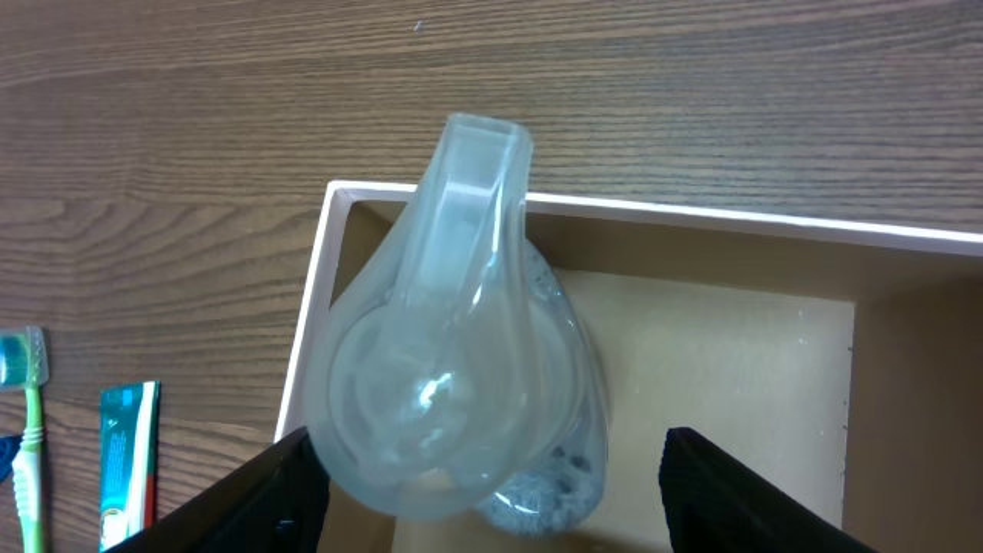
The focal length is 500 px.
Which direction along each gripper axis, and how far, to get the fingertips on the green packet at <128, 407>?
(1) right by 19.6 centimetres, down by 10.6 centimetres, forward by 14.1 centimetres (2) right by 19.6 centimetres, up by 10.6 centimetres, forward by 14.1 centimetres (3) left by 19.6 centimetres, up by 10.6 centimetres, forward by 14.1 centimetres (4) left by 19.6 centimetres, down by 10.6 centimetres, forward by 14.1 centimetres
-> (4) left by 19.6 centimetres, down by 10.6 centimetres, forward by 14.1 centimetres
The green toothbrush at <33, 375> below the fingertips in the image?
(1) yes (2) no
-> (2) no
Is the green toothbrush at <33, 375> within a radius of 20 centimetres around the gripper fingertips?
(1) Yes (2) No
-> (2) No
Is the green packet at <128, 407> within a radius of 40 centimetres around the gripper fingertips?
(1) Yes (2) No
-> (1) Yes
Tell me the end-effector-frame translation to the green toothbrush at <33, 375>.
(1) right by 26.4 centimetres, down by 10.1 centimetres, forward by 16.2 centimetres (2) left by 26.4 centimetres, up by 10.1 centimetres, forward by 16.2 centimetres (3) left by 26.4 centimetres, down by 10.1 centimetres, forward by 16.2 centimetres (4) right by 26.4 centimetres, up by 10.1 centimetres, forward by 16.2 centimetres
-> (3) left by 26.4 centimetres, down by 10.1 centimetres, forward by 16.2 centimetres
